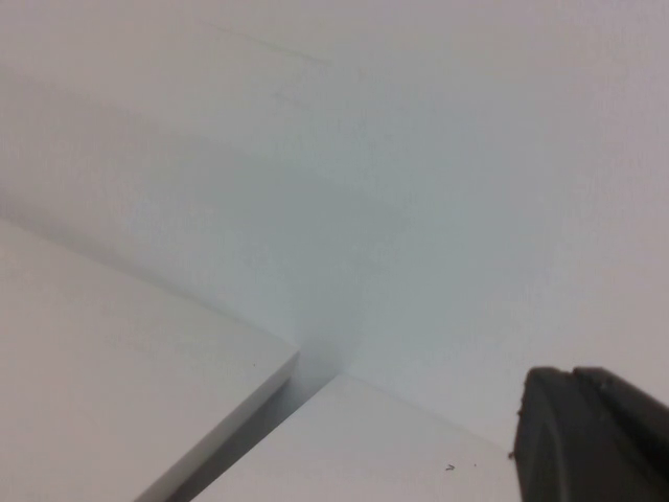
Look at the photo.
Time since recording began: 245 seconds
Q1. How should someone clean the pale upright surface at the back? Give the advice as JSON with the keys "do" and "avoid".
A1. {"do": "wipe gently with a soft, slightly damp cloth", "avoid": "scraping or using abrasive pads"}

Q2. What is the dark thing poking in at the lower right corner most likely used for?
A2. Gripping and picking things up

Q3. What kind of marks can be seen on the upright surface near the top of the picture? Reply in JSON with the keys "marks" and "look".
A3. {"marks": "scuffs or scratches", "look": "faint, thin grey streaks"}

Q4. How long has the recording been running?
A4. The recording has been running for 245 seconds.

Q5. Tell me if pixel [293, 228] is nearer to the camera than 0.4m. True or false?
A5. False

